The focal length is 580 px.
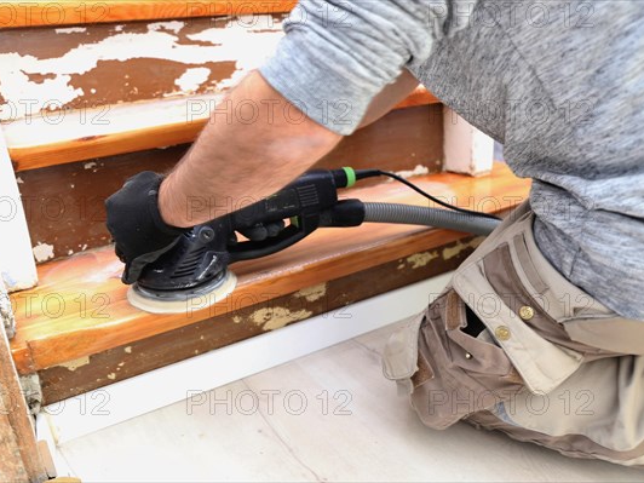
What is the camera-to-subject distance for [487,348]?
2.75 feet

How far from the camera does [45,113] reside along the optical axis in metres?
1.05

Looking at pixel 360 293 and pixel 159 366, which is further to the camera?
pixel 360 293

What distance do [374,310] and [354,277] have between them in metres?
0.11

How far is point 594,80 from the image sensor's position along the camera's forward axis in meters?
0.64

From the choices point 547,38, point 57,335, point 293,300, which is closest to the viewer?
point 547,38

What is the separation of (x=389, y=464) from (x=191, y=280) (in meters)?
0.45

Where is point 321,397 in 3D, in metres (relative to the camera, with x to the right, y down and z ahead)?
(0.00, 0.29, 1.08)

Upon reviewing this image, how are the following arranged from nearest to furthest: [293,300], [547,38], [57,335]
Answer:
1. [547,38]
2. [57,335]
3. [293,300]

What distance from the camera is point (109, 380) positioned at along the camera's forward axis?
101cm

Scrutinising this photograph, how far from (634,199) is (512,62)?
21cm

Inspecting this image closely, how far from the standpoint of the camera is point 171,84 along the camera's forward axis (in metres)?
1.16

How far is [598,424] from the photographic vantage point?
0.86 metres

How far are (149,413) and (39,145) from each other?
1.68 feet

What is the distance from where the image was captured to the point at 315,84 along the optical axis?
580 millimetres

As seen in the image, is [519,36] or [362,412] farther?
[362,412]

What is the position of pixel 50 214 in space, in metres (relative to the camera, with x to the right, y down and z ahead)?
(-0.52, -0.05, 1.08)

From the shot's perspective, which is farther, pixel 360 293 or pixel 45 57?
pixel 360 293

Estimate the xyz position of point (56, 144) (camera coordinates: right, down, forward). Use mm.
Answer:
(-447, -163, 959)

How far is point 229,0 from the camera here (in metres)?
1.16

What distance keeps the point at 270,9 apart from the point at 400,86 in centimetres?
41

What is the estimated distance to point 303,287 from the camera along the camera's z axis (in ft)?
3.69

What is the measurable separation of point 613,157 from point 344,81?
0.33m
